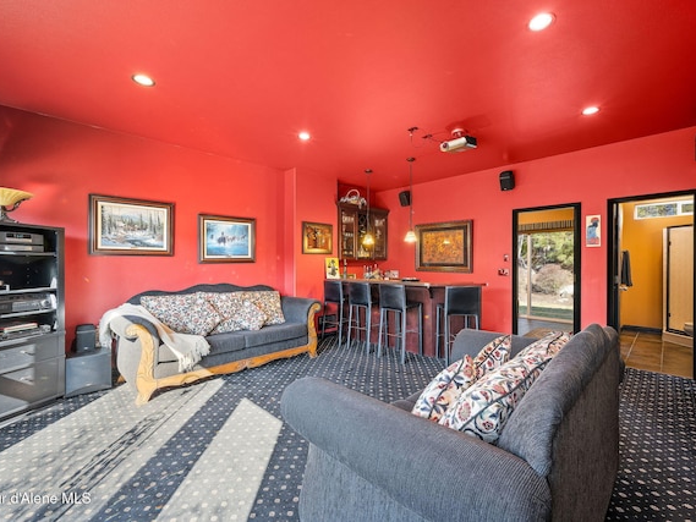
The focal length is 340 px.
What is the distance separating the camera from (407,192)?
6.18 meters

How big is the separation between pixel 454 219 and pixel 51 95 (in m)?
5.03

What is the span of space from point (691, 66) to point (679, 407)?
268 cm

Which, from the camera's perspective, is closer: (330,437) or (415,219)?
(330,437)

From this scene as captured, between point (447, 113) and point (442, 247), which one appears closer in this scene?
point (447, 113)

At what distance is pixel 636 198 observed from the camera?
3.82 metres

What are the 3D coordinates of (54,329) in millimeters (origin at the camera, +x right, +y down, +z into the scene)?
(-2555, 596, 3021)

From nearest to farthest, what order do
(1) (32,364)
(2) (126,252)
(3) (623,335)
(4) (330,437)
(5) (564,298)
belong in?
(4) (330,437) → (1) (32,364) → (2) (126,252) → (3) (623,335) → (5) (564,298)

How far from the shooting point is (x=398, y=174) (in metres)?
5.45

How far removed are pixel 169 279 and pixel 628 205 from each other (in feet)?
24.4

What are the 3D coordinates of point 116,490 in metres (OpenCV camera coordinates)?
(-1.24, 1.24, 1.86)

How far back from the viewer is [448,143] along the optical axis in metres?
3.49

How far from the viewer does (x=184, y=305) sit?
383cm

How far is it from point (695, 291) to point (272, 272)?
5064 mm

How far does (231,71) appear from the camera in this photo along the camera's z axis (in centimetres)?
251

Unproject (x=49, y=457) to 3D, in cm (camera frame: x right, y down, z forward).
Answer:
(-186, 123, 216)

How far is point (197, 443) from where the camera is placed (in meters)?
2.33

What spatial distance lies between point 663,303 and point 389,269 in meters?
4.54

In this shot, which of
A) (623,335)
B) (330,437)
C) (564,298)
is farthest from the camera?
(564,298)

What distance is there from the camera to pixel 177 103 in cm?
302

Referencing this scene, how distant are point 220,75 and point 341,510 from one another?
2819 mm

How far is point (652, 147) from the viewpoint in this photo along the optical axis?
3.69 metres

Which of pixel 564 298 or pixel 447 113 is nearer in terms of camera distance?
pixel 447 113
